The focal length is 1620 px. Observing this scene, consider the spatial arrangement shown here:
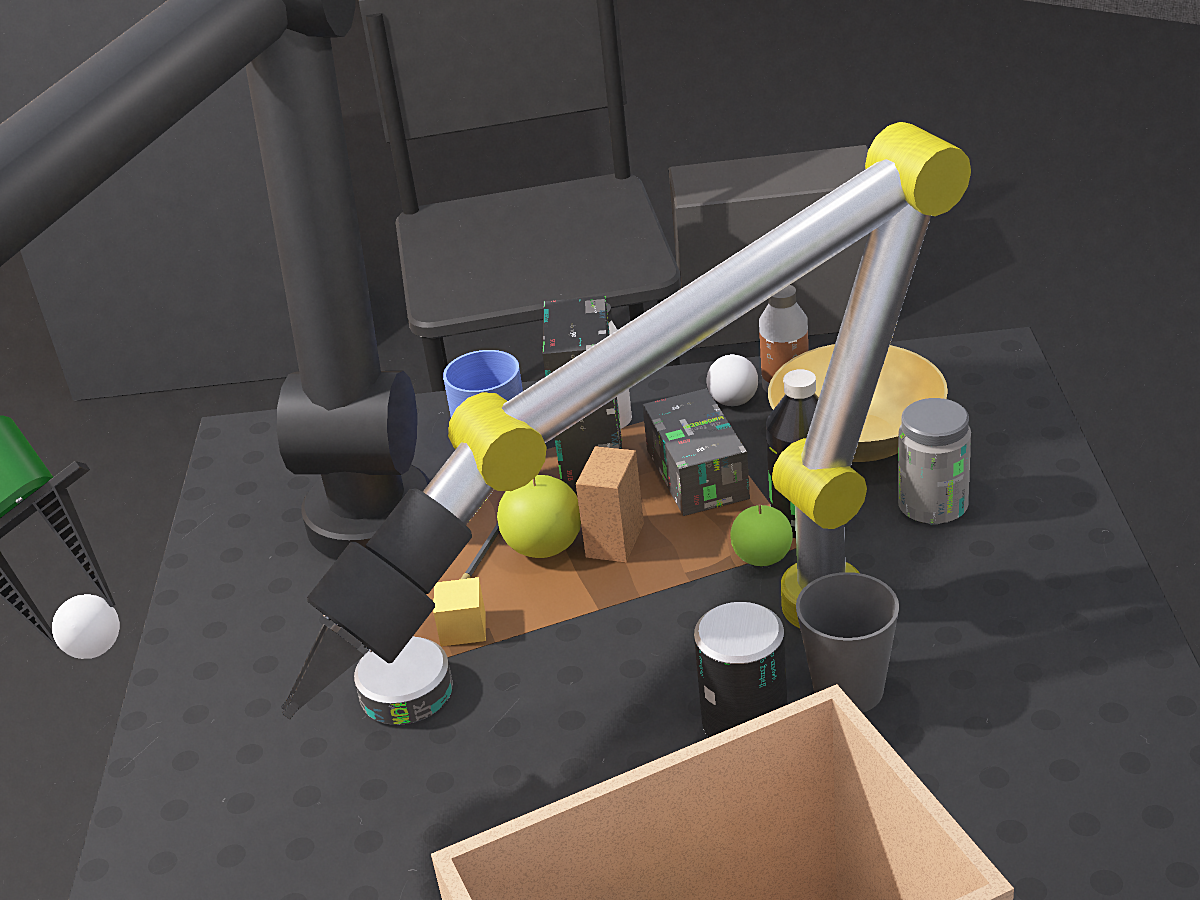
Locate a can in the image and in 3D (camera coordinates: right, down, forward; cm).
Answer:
(739, 665), at (11.3, 17.4, 130.6)

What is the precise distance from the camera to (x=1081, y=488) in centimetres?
160.8

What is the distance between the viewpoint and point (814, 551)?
1.44 metres

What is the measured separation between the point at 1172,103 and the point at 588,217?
1875 mm

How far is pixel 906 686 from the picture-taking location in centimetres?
141.1

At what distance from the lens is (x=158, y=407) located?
3.27 metres

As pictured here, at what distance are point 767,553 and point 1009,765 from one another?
1.030 feet

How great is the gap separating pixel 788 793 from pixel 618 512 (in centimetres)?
46.5

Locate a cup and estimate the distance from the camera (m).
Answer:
[848, 617], 1.410 m

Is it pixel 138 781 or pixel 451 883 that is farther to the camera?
pixel 138 781

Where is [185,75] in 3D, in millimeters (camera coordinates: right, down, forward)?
(-330, -299, 1288)

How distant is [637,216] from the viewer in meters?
2.74

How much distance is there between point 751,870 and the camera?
3.819 ft

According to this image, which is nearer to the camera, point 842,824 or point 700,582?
point 842,824

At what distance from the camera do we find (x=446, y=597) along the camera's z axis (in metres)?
1.50

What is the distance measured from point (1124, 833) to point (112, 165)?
940mm

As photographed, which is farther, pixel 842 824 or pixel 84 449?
pixel 84 449

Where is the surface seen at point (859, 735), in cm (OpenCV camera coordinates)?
(17.4, 19.1, 108.0)

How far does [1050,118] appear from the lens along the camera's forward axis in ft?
12.85
